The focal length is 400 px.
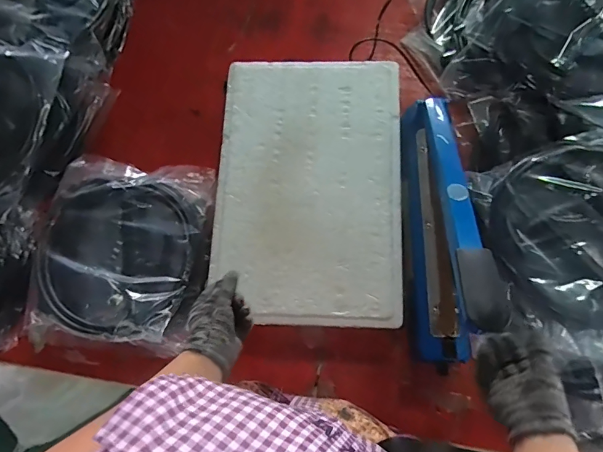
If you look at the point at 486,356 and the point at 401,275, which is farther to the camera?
the point at 401,275

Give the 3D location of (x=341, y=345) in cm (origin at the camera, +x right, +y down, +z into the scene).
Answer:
(6.2, 18.2, 61.3)

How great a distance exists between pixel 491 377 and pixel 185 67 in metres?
0.727

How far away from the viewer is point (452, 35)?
0.710m

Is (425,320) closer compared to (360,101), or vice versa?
(425,320)

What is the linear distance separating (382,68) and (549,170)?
30.5 cm

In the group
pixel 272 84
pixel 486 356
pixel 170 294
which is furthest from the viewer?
pixel 272 84

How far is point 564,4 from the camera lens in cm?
59.3

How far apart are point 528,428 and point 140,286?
0.520 meters

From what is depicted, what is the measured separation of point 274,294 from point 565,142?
1.572 ft

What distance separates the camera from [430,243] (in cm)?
57.4

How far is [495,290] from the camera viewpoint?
0.405 m

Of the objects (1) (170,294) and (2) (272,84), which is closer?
(1) (170,294)

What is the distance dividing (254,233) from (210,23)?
0.460 metres

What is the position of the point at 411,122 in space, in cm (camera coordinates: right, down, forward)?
(17.3, -16.2, 62.4)

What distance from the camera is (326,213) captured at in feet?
1.982

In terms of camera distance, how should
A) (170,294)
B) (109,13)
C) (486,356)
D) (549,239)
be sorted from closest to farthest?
(486,356) < (549,239) < (170,294) < (109,13)

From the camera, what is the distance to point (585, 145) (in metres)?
0.560

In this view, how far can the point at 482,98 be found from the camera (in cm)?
67.3

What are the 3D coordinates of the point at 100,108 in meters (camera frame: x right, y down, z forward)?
(-0.373, -0.219, 0.758)

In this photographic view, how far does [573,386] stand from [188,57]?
2.720ft

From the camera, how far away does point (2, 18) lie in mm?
725

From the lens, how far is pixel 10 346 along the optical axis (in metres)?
0.652
